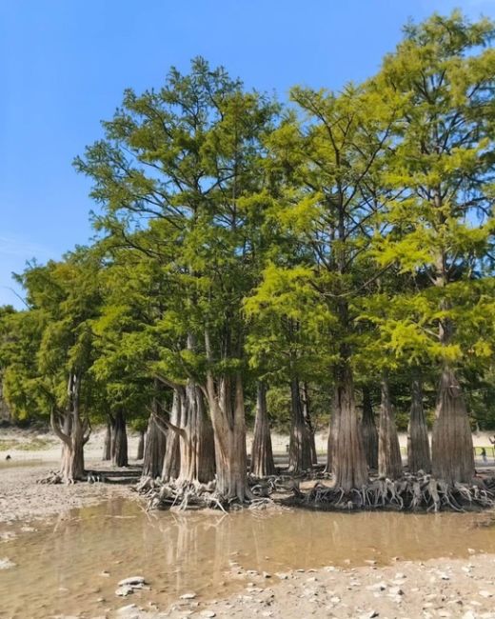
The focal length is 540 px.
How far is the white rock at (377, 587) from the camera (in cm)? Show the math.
Edges: (367, 588), (386, 586)
Real size ≈ 30.0 cm
Size in the image = √((386 − 367)² + (588 − 586)²) = 19 px
Distance from the camera = focal length × real size / size in the image = 540 × 30.0 / 19 = 852.6 cm
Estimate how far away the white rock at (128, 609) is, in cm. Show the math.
Edges: (117, 612), (137, 608)
Real size ≈ 29.1 cm
Size in the image = √((137 − 117)² + (612 − 608)²) = 20 px
Distance from the camera = focal length × real size / size in the image = 540 × 29.1 / 20 = 785.7 cm
